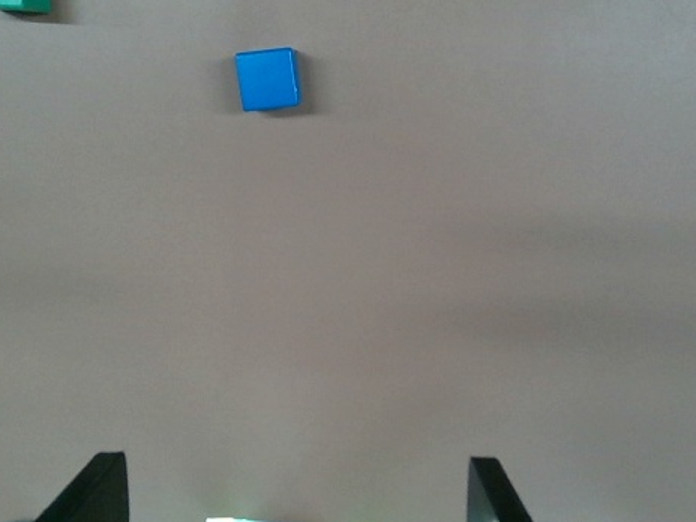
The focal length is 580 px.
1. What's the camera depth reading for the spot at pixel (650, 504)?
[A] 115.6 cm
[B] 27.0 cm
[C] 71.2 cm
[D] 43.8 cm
C
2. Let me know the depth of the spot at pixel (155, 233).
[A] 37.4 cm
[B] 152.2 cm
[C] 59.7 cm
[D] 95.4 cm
C
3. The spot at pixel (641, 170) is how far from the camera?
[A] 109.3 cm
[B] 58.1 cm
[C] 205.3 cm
B
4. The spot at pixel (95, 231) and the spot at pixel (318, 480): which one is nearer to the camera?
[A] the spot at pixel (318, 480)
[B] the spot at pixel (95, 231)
B
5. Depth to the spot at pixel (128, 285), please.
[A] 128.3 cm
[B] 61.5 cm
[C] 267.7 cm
B
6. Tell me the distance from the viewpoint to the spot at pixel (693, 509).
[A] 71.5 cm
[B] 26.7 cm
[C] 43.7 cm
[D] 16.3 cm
A
